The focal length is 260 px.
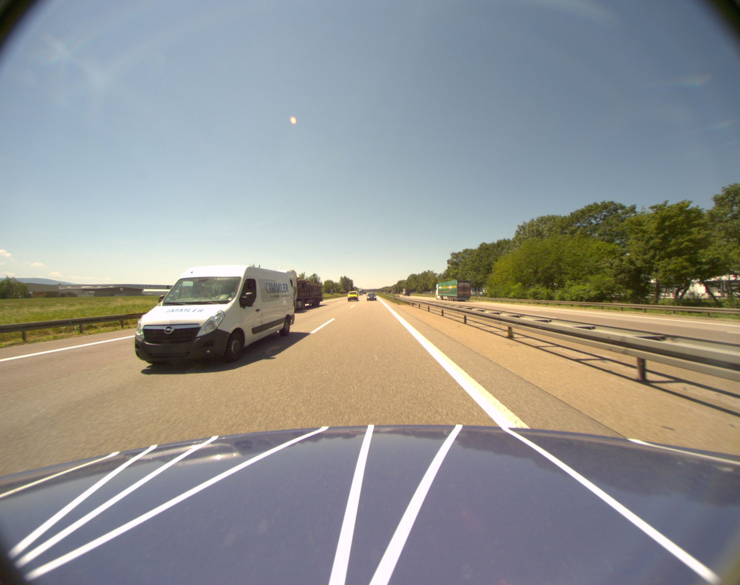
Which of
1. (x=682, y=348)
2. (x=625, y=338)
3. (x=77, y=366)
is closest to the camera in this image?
(x=77, y=366)

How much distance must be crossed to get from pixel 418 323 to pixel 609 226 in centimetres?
4746

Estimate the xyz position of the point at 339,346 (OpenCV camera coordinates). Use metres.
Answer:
(-1.01, 1.60, 8.07)

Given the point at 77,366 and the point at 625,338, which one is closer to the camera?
the point at 77,366

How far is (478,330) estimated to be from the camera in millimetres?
10744

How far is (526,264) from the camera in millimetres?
42446

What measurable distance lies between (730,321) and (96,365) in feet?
102

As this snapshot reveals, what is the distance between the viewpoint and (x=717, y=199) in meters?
27.8

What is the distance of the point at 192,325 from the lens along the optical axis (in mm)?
5616

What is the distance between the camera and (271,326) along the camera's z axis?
26.8 feet

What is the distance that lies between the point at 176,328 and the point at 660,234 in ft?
113

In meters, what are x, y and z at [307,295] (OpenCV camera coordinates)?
(-7.05, -0.02, 28.60)

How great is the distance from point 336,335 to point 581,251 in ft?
134

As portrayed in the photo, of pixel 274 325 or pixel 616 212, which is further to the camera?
pixel 616 212

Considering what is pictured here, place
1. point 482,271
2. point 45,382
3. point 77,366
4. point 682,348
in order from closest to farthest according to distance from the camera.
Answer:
point 45,382 < point 77,366 < point 682,348 < point 482,271

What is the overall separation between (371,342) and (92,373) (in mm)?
6993

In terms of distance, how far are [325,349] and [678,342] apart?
11.7 meters

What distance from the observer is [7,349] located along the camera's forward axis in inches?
367

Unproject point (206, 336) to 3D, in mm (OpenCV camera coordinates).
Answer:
(-3598, 888, 5656)

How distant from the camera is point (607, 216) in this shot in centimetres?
4628

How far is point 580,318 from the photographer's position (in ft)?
57.3

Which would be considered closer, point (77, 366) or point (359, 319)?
point (77, 366)

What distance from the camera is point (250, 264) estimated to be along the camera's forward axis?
4028 centimetres
